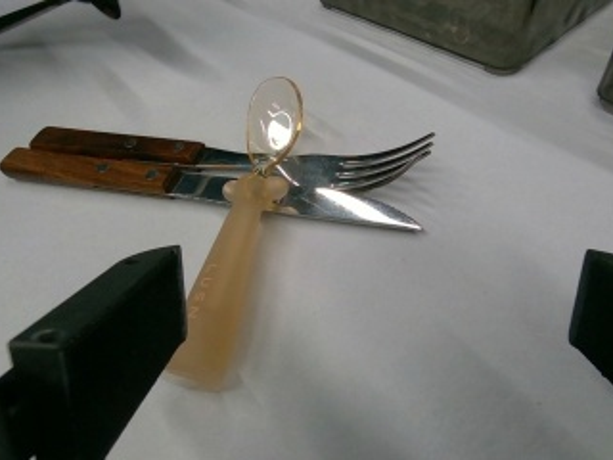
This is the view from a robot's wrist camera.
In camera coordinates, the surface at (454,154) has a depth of 171 millimetres.
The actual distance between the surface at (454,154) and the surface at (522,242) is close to 49 millimetres.
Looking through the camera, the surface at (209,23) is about 294 millimetres away.
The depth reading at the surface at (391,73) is 214 millimetres.
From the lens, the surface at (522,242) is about 140 millimetres away.
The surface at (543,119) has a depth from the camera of 173 millimetres.
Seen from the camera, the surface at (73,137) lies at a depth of 213 millimetres.
